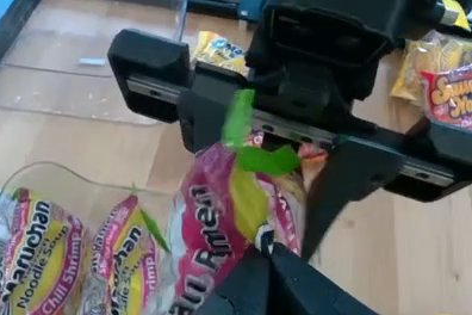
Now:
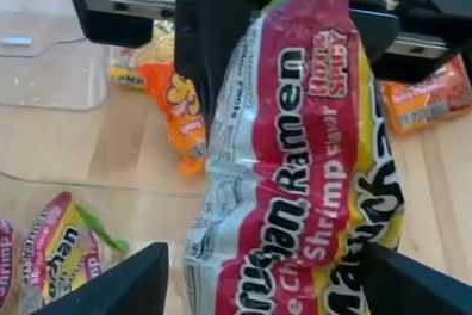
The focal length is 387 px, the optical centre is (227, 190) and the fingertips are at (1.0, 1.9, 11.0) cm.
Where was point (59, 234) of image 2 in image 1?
[125, 232]
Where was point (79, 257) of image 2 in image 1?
[139, 254]
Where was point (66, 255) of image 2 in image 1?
[129, 252]
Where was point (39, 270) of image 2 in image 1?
[107, 262]
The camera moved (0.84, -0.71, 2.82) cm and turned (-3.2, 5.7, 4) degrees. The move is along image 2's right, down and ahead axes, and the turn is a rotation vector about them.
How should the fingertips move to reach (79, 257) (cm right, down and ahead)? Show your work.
Match in image 1: (139, 254)
Lens distortion: small, but the parallax is too slight for a reliable depth
Depth ≈ 27.0 cm
Right of the camera = (x - centre x) * depth / focal length = (79 - 227) * 27.0 / 387 = -10.3 cm
Down from the camera = (y - centre y) * depth / focal length = (257 - 190) * 27.0 / 387 = 4.7 cm
Offset = (right, down, depth) - fingertips = (-10.3, 4.7, 27.0) - (1.0, 1.9, 11.0) = (-11.3, 2.8, 16.0) cm
Would closing now pinch that exact spot? no
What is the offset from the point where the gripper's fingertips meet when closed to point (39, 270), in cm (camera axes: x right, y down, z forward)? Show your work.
Match in image 1: (107, 262)
Lens distortion: small
Without the rotation = (107, 262) rotated by (3.2, -5.7, -4) degrees = (70, 252)
Parallax in x = 70 - 39 = 31 px
Pixels from centre = 70 - 227 = -157 px
Depth = (focal length * move right - pixels from centre * move ahead) / parallax = (387 * 0.84 - (-157) * 2.82) / 31 = (325.08 - (-442.74)) / 31 = 767.82 / 31 = 24.8 cm
Right of the camera = (x - centre x) * depth / focal length = (39 - 227) * 24.8 / 387 = -12.0 cm
Down from the camera = (y - centre y) * depth / focal length = (270 - 190) * 24.8 / 387 = 5.1 cm
Offset = (right, down, depth) - fingertips = (-12.0, 5.1, 24.8) - (1.0, 1.9, 11.0) = (-13.0, 3.2, 13.8) cm
Would closing now pinch that exact spot? no
